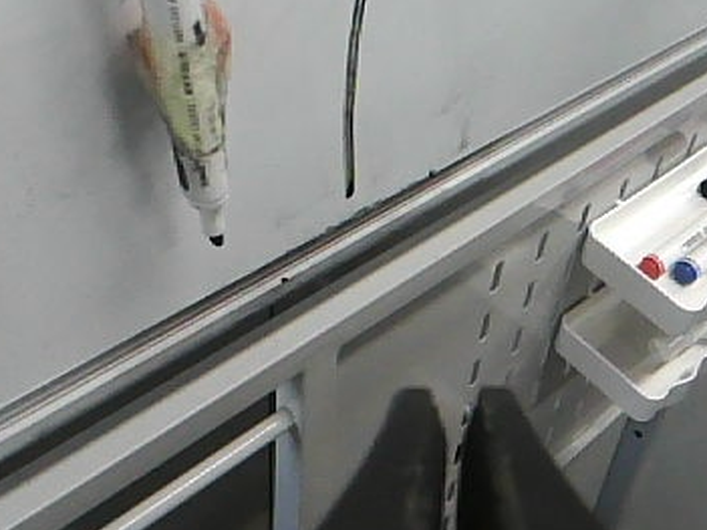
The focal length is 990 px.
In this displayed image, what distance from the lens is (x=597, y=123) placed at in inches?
20.28

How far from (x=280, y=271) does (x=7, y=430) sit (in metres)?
0.109

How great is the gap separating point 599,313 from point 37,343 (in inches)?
17.21

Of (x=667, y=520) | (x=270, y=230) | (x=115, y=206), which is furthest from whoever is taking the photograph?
(x=667, y=520)

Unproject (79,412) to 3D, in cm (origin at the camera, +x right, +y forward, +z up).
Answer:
(-9.0, 35.0, -4.8)

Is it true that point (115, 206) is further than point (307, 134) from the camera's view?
No

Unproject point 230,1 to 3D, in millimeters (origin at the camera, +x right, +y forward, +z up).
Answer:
(-36, 293, 78)

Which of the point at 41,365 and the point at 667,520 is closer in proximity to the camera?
the point at 41,365

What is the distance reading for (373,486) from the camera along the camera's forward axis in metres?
0.090

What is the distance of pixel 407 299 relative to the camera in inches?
18.39

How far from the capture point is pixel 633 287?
59.0cm

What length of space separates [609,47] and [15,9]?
30.5cm

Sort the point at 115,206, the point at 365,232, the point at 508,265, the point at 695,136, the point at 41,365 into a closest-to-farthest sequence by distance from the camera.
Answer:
the point at 115,206
the point at 41,365
the point at 365,232
the point at 508,265
the point at 695,136

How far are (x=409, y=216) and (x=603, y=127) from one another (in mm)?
160

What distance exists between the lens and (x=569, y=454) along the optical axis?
830 mm

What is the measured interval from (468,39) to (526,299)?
9.75 inches

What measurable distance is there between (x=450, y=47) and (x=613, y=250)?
25.5cm

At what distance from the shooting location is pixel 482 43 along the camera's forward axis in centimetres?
39.1

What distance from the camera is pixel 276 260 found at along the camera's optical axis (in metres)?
0.387

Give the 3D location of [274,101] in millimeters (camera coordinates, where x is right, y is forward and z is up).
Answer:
(-26, 330, 54)

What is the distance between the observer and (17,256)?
296mm

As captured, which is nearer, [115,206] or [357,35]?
[115,206]

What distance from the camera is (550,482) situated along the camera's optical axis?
91 millimetres
